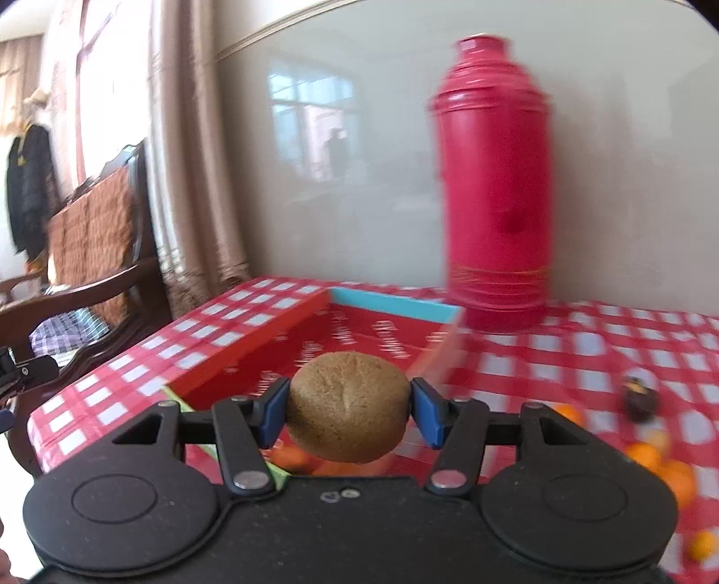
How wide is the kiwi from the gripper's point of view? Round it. about 0.04m
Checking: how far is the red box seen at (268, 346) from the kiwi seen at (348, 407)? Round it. about 0.25m
